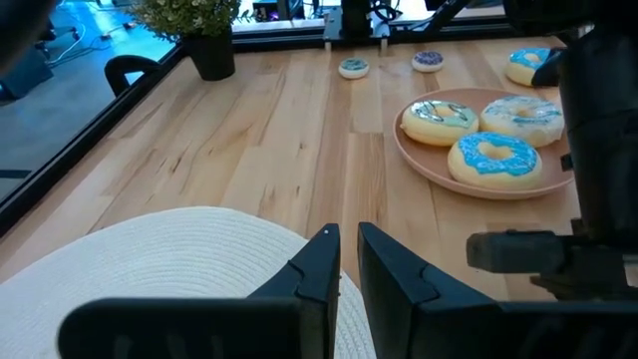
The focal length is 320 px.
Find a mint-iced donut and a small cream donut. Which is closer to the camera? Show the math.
Mint-iced donut: at (528, 59), depth ≈ 44.7 cm
Small cream donut: at (437, 121), depth ≈ 34.4 cm
Compare the depths: 34.4 < 44.7
Closer: small cream donut
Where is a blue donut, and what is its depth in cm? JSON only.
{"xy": [516, 165], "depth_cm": 28.7}
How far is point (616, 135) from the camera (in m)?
0.162
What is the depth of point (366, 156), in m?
0.379
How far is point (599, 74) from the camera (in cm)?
17.0
